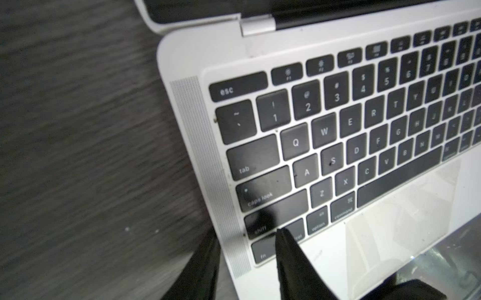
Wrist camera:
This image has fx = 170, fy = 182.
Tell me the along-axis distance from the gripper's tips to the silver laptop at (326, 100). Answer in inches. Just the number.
1.0
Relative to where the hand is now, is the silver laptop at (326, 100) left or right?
right
